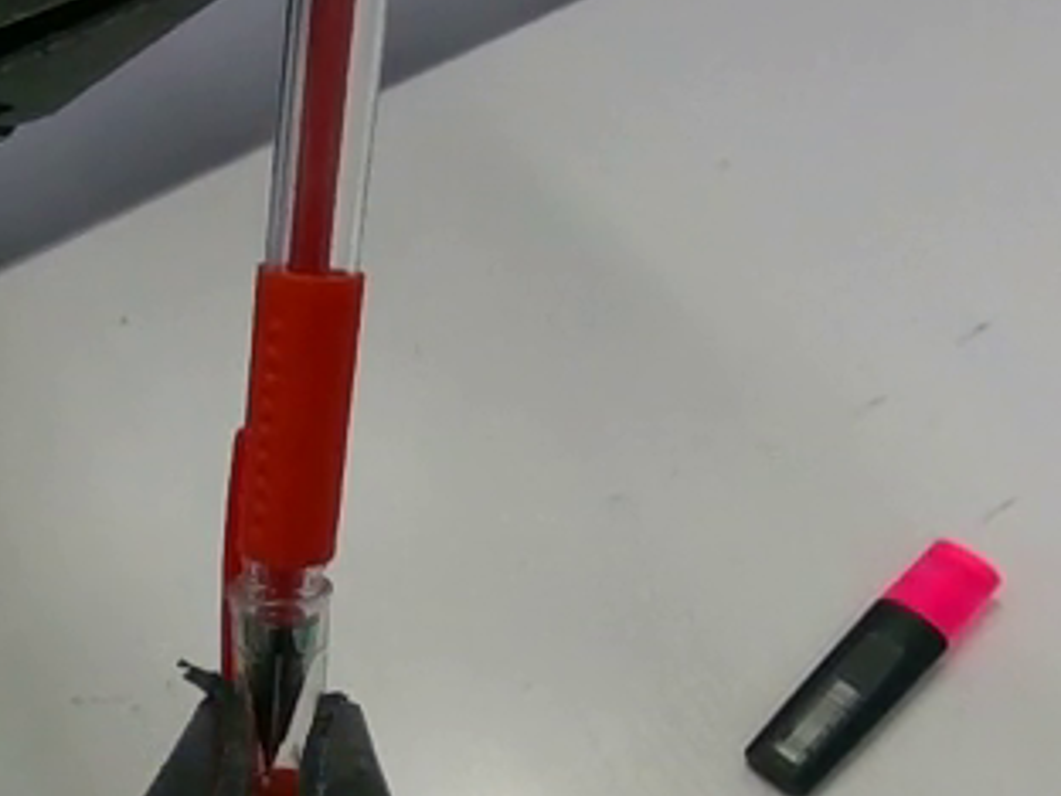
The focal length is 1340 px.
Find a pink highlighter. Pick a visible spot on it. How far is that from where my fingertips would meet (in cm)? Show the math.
Where the fingertips would meet: at (283, 733), depth ≈ 14.9 cm
Pink highlighter: at (906, 631), depth ≈ 43.3 cm
Ahead = object depth - fingertip depth = 43.3 - 14.9 = 28.4 cm
Right of the fingertips ≈ 19.2 cm
Down from the fingertips ≈ 0.4 cm
Distance = √(ahead² + right² + down²) = √(28.4² + 19.2² + 0.4²) = 34.3 cm
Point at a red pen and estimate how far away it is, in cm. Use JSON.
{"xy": [311, 297], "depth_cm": 12.6}
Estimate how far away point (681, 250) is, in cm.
57.7
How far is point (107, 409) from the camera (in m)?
0.592
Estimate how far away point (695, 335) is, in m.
0.547
